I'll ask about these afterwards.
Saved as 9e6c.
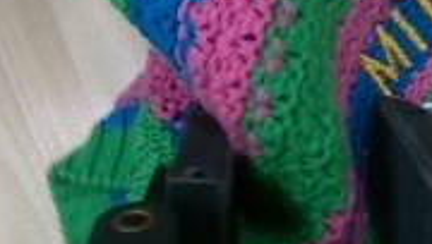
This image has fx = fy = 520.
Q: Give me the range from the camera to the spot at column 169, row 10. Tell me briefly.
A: Its depth is about 8 centimetres.
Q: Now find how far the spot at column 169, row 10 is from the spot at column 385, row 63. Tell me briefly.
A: Close to 4 centimetres.
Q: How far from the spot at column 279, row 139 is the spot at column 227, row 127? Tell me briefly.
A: Approximately 1 centimetre.
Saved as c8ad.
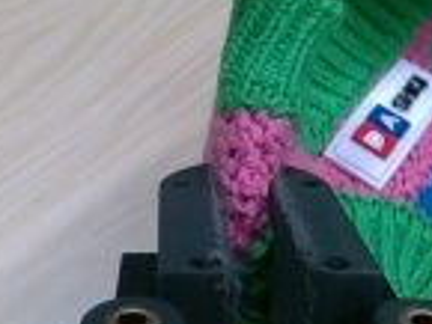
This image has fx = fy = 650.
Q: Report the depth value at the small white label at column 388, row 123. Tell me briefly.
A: It's roughly 13 centimetres from the lens.
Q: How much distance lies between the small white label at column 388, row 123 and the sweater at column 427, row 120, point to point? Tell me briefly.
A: My estimate is 1 centimetre.
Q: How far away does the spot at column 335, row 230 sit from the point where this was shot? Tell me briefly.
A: About 9 centimetres.
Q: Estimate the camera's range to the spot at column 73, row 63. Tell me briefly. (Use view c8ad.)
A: I'd estimate 33 centimetres.
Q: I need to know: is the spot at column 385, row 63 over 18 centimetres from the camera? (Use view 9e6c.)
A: No
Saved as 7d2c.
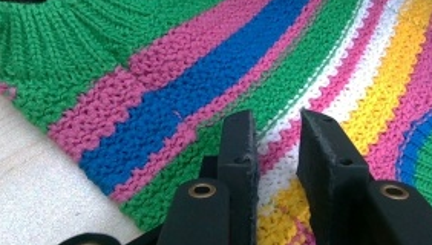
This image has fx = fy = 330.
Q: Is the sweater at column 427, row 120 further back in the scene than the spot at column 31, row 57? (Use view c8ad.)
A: No
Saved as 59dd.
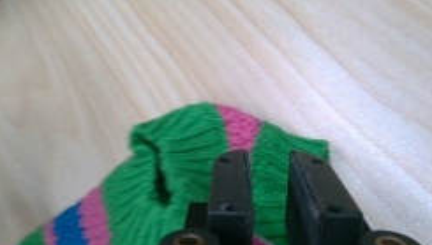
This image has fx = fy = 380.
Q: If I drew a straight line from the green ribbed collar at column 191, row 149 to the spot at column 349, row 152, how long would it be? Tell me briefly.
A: approx 6 centimetres
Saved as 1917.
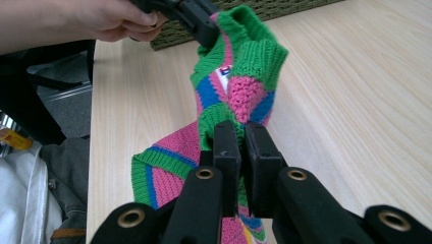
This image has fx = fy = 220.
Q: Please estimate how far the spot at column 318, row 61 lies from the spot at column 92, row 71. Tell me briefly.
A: Estimated: 37 centimetres.
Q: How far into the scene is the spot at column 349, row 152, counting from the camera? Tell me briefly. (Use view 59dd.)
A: It's about 14 centimetres away.
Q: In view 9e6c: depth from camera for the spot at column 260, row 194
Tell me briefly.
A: Close to 8 centimetres.
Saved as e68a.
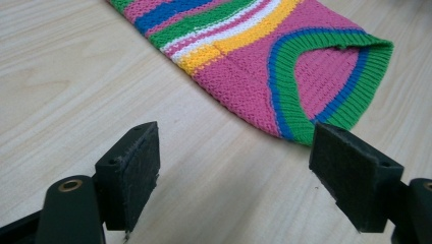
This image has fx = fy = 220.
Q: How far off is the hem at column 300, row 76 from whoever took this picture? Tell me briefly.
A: Roughly 17 centimetres.
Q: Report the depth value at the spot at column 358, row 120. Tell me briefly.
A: It's 17 centimetres away.
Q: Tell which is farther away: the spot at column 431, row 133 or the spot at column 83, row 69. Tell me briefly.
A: Farther: the spot at column 431, row 133
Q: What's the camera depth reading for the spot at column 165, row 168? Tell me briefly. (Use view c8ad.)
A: 29 centimetres, roughly.
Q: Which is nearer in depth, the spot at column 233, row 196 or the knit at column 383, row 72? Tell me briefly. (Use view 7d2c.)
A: The nearer one is the spot at column 233, row 196.
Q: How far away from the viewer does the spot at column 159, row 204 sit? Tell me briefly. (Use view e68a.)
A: About 11 centimetres.
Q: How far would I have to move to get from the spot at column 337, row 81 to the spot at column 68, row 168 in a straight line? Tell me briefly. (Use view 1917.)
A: Somewhere around 44 centimetres.
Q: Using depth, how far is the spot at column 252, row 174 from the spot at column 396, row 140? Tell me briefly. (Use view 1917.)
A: Just about 25 centimetres.
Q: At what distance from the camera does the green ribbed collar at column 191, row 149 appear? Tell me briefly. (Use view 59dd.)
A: Looks like 12 centimetres.
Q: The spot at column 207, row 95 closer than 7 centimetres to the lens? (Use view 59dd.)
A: No
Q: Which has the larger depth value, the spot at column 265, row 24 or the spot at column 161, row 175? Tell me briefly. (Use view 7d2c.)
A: The spot at column 265, row 24 is the more distant one.
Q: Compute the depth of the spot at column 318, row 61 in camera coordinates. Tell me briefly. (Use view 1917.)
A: Close to 32 centimetres.
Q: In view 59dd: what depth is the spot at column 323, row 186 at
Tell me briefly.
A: That's 8 centimetres.
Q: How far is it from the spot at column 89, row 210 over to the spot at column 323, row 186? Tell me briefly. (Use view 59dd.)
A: The distance is about 10 centimetres.
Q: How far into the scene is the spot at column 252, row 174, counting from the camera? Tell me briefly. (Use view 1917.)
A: Roughly 8 centimetres.
